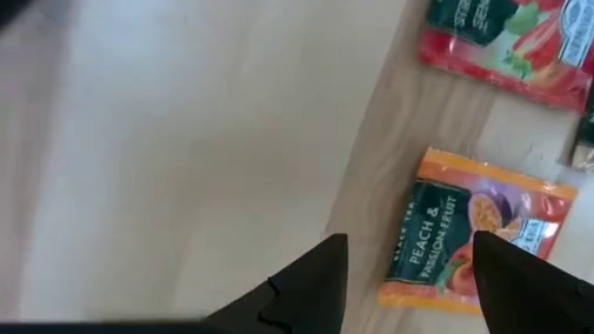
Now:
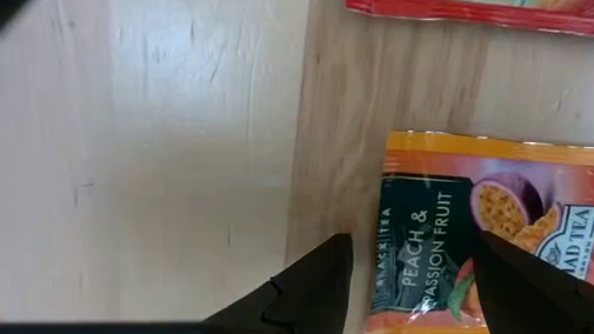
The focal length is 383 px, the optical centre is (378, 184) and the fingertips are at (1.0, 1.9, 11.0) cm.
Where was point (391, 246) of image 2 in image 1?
[409, 231]
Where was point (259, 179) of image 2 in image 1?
[326, 162]
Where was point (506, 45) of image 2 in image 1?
[506, 102]
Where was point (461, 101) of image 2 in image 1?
[471, 135]
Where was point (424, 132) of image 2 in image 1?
[449, 152]
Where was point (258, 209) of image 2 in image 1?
[320, 185]
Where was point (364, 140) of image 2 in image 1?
[402, 148]
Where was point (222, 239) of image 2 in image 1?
[290, 202]
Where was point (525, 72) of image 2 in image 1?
[514, 122]
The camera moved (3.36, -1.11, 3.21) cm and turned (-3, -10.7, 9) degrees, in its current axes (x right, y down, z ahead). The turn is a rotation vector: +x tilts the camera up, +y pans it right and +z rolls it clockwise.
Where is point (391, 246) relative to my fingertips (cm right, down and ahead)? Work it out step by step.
Same point in image 1: (409, 231)
Lens distortion: small
Without the rotation = (409, 231) rotated by (3, 10.7, -9) degrees = (488, 201)
Disparity in x = 488 − 391 = 97 px
Pixels from centre = 488 − 378 = 110 px
Depth = (focal length × move right − pixels from centre × move ahead) ÷ disparity = (383 × 3.36 − 110 × 3.21) ÷ 97 = (1286.88 − 353.1) ÷ 97 = 933.78 ÷ 97 = 9.6 cm
Right of the camera = (x − centre x) × depth ÷ focal length = (391 − 378) × 9.6 ÷ 383 = 0.3 cm
Down from the camera = (y − centre y) × depth ÷ focal length = (246 − 184) × 9.6 ÷ 383 = 1.6 cm
Offset = (right, down, depth) − fingertips = (0.3, 1.6, 9.6) − (1.0, 1.9, 11.0) = (-0.7, -0.3, -1.4) cm
Between the fingers? yes
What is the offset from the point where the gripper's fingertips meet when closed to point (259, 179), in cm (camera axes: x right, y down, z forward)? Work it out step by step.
Same point in image 1: (326, 162)
Lens distortion: small
Without the rotation = (326, 162) rotated by (3, 10.7, -9) degrees = (393, 145)
Disparity in x = 393 − 259 = 134 px
Pixels from centre = 393 − 378 = 15 px
Depth = (focal length × move right − pixels from centre × move ahead) ÷ disparity = (383 × 3.36 − 15 × 3.21) ÷ 134 = (1286.88 − 48.15) ÷ 134 = 1238.73 ÷ 134 = 9.2 cm
Right of the camera = (x − centre x) × depth ÷ focal length = (259 − 378) × 9.2 ÷ 383 = -2.9 cm
Down from the camera = (y − centre y) × depth ÷ focal length = (179 − 184) × 9.2 ÷ 383 = -0.1 cm
Offset = (right, down, depth) − fingertips = (-2.9, -0.1, 9.2) − (1.0, 1.9, 11.0) = (-3.9, -2.0, -1.8) cm
Between the fingers? no
